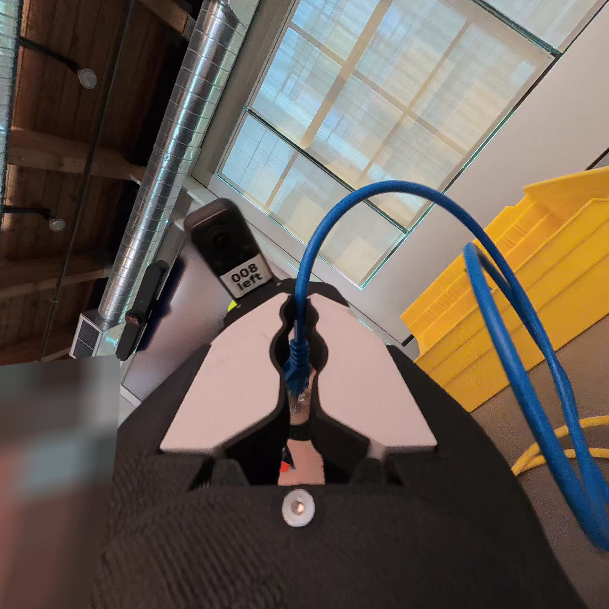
The surface at (134, 151) or the surface at (519, 144): which one is farther away from the camera? Reply in plain English. -> The surface at (134, 151), I'd say.
Tell me the distance from the viewpoint to the surface at (430, 262). Reply in plain English. -> Maybe 2.69 m.
What's the distance from my viewpoint to the surface at (341, 84)? Reply in plain English. -> The surface at (341, 84) sits about 2.58 m away.
Which is nearer in depth, the surface at (279, 590) or the surface at (22, 36)? Reply in plain English. -> Looks like the surface at (279, 590).
Distance from the surface at (137, 349) to the surface at (519, 144)? Reply in plain English. -> Around 3.38 m.
What is the depth value of the surface at (137, 349)? Reply in plain English. -> Approximately 2.10 m.
